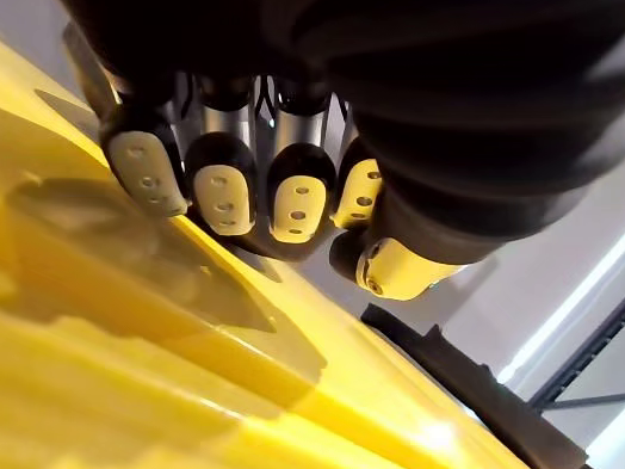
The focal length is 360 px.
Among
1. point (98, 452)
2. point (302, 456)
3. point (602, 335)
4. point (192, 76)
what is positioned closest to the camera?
point (98, 452)

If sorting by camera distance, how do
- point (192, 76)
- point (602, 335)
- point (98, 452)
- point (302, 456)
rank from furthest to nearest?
point (602, 335)
point (192, 76)
point (302, 456)
point (98, 452)

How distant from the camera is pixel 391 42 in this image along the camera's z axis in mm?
53

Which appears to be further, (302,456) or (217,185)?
(217,185)

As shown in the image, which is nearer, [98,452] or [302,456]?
[98,452]

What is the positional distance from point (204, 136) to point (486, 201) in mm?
72

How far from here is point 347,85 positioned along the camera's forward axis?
0.06 meters

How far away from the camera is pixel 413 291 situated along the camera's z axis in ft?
0.35

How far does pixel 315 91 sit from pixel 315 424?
0.09m

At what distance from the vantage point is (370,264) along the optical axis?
0.11 m

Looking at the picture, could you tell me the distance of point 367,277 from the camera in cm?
11.1

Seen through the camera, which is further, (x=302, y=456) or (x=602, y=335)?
(x=602, y=335)

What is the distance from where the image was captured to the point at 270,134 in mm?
169

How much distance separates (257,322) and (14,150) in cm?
7.7

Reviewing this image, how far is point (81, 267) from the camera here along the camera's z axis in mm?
61

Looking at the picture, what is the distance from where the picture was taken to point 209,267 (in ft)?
0.41

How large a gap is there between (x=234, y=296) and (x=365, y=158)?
6.1 centimetres

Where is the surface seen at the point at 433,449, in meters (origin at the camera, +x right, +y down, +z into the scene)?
(0.036, 0.065, 0.107)

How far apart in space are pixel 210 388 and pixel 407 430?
70mm

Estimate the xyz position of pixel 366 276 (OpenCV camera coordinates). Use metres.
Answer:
(0.016, 0.013, 0.110)

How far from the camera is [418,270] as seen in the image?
0.10 metres

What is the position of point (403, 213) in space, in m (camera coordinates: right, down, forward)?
(0.021, -0.005, 0.083)

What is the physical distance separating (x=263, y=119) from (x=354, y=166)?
0.08 metres
